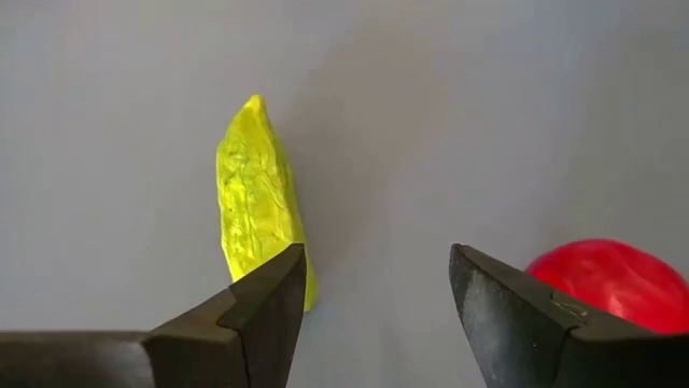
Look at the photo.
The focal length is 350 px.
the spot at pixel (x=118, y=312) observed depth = 19 cm.
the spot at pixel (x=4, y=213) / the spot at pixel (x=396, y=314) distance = 25 cm.
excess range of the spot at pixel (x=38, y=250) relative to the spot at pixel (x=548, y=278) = 6 cm.
